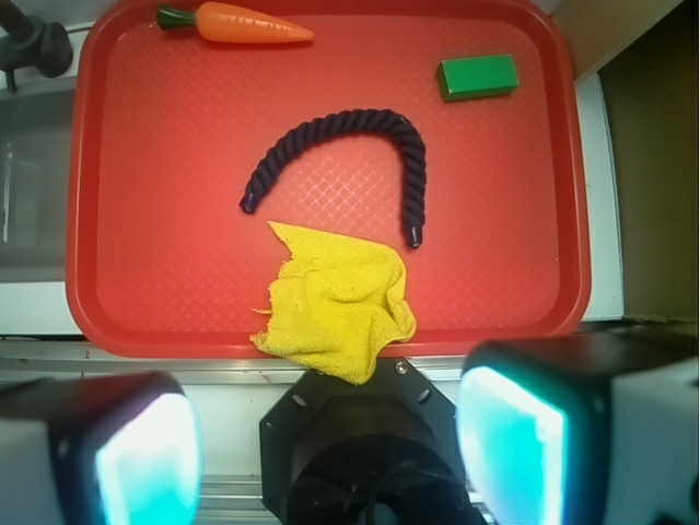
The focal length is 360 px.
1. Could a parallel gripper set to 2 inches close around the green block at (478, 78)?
yes
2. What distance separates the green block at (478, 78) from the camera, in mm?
The depth is 289 millimetres.
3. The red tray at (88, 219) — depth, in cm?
The red tray at (88, 219) sits about 29 centimetres away.
